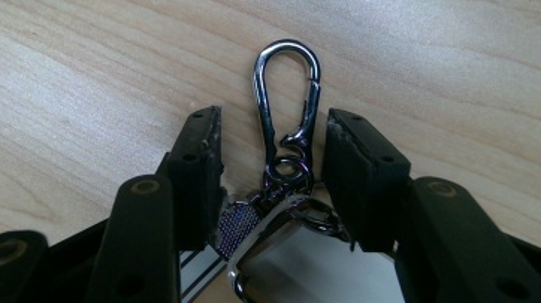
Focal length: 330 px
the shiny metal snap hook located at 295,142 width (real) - 2cm
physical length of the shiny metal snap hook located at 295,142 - 5cm
